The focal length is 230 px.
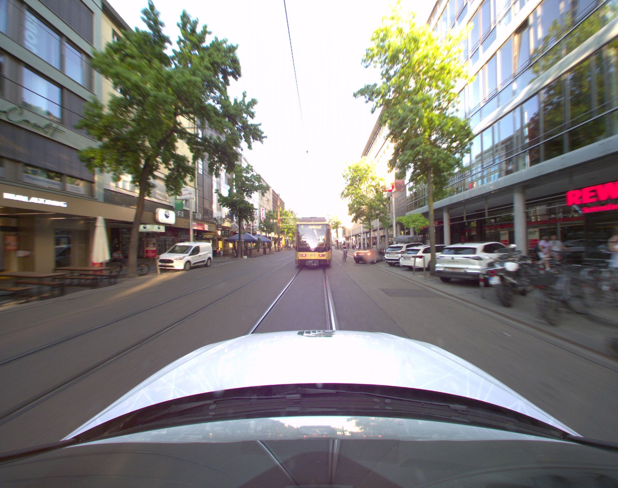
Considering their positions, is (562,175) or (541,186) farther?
(541,186)

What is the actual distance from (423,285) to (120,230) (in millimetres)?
23844

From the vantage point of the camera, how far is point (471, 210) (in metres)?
18.2

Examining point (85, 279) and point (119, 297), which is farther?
point (85, 279)

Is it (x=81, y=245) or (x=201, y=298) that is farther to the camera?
(x=81, y=245)

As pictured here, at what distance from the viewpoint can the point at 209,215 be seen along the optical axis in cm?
2896

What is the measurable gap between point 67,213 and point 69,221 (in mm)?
3408

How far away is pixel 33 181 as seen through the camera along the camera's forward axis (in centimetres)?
1110

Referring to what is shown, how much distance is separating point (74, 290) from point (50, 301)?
1656mm

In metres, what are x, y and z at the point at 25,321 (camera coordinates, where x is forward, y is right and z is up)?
(4.98, -6.20, -1.68)

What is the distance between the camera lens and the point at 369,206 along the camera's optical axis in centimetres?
2473

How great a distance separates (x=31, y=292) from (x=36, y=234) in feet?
17.2

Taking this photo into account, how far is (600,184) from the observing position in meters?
10.3

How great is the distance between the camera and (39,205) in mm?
9266

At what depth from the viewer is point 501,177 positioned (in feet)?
37.6

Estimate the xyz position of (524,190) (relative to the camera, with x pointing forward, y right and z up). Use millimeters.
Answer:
(10964, 10036, 2465)

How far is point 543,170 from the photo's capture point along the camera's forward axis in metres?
9.23

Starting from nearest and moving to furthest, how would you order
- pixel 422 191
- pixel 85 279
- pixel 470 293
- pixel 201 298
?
1. pixel 201 298
2. pixel 470 293
3. pixel 85 279
4. pixel 422 191

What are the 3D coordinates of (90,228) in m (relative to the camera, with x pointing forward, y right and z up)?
(13.79, -13.29, 0.86)

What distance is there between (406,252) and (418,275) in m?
2.18

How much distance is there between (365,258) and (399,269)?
13.3ft

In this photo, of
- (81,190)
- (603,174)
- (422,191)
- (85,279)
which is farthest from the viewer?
(422,191)

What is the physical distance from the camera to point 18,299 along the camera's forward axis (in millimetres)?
7025
